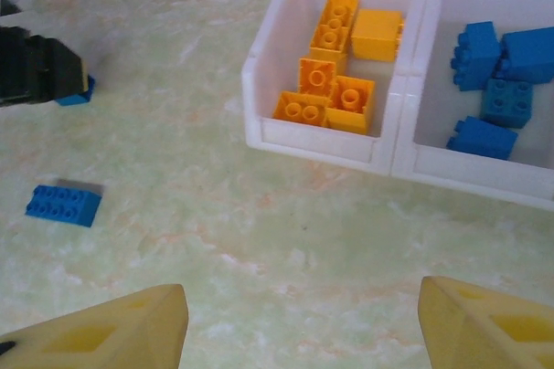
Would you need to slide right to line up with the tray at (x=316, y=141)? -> yes
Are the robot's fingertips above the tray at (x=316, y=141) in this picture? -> no
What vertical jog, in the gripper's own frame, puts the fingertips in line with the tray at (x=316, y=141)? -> down 3.3 centimetres
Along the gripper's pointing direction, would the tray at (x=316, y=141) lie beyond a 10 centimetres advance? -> yes
